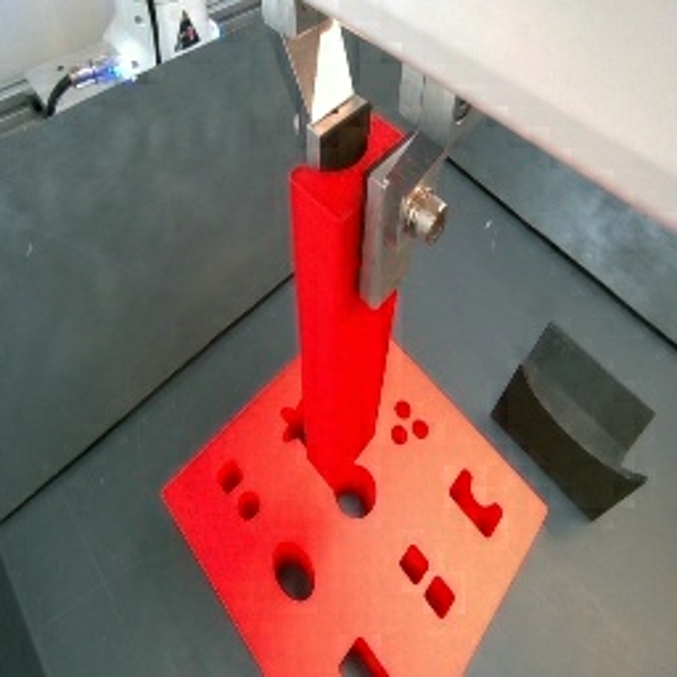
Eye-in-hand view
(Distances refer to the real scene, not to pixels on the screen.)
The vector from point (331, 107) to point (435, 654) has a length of 11.3 inches.
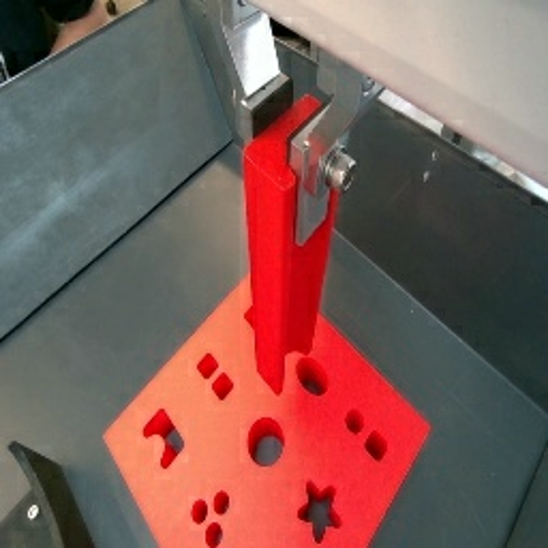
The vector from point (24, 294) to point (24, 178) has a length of 4.7 inches.
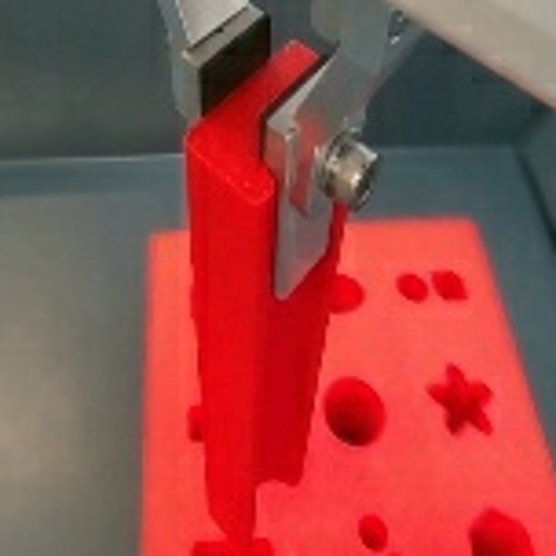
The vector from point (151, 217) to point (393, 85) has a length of 8.8 inches.
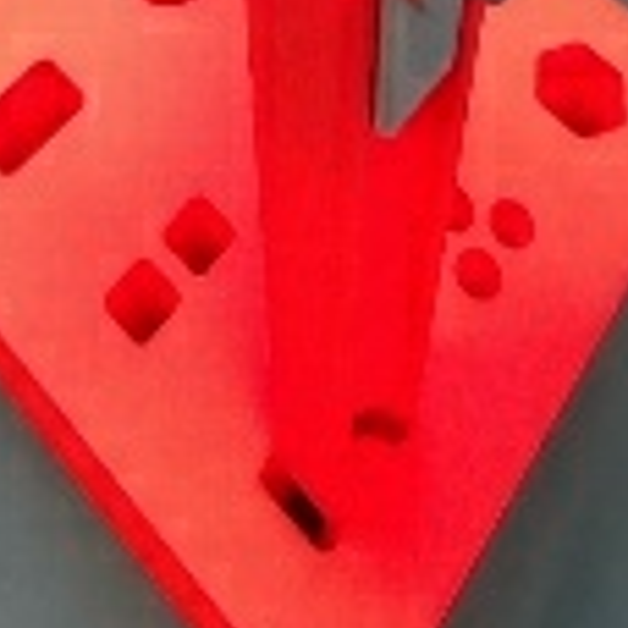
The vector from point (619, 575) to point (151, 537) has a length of 6.1 inches.
